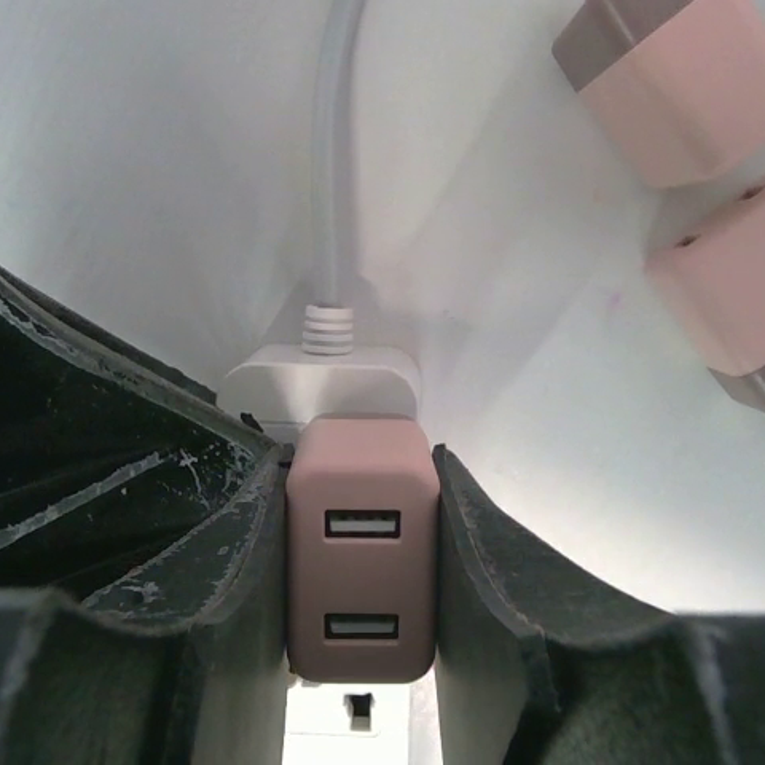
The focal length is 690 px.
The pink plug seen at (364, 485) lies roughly 37 mm from the fingertips.
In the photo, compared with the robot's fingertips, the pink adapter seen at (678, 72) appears higher.
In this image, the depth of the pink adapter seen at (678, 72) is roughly 133 mm.
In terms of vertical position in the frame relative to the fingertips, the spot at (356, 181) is further up.
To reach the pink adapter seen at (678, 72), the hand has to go right.
